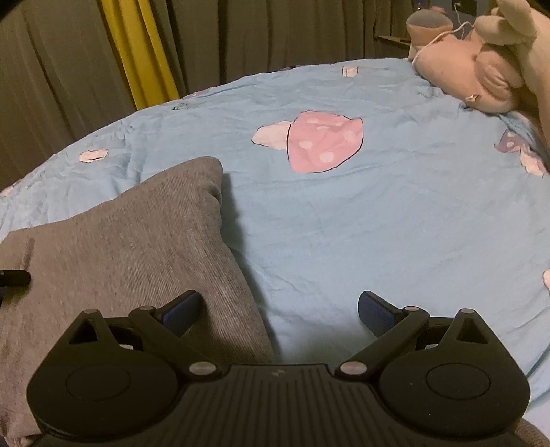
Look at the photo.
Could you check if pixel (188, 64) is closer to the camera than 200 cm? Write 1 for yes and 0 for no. 1
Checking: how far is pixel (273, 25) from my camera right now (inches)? approximately 37.2 in
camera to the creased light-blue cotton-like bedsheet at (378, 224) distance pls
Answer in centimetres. approximately 22.0 cm
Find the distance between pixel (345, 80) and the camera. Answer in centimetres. approximately 43.5 cm
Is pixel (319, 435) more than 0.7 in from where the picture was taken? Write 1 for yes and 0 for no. 1
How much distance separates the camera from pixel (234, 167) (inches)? approximately 11.2 in
